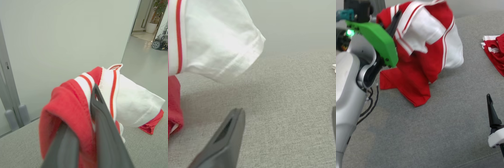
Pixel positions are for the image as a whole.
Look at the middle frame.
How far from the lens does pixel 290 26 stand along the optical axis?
721 mm

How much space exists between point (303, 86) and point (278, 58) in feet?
0.47

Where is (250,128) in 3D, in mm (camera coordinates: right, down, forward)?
(-1, 54, 266)

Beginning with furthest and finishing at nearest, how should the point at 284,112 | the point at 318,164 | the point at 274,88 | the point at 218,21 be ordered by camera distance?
the point at 274,88 > the point at 284,112 > the point at 218,21 > the point at 318,164

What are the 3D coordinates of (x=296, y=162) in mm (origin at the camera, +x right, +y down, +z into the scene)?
(45, 79, 210)

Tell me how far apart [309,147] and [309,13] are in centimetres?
57.7

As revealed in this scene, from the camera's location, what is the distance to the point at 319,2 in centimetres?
68.5

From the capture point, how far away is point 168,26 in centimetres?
22.3

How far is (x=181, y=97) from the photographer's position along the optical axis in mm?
361

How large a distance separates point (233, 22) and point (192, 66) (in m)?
0.07

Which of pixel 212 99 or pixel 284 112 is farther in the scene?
pixel 212 99

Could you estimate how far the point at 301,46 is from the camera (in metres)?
0.75

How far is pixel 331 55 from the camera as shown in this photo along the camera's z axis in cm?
41.5

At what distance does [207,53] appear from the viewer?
0.774 ft

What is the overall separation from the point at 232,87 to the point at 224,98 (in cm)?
3.1

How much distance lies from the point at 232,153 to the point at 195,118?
0.23 m

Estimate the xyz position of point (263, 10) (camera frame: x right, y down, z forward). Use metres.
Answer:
(0.037, -0.231, 0.701)

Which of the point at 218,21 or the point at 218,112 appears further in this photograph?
the point at 218,112

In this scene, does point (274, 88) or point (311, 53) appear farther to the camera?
point (311, 53)

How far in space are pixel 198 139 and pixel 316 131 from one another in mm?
140

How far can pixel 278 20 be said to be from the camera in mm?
714

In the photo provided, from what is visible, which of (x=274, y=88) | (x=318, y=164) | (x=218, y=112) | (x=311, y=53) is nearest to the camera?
(x=318, y=164)

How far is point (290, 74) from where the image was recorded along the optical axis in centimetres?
36.9
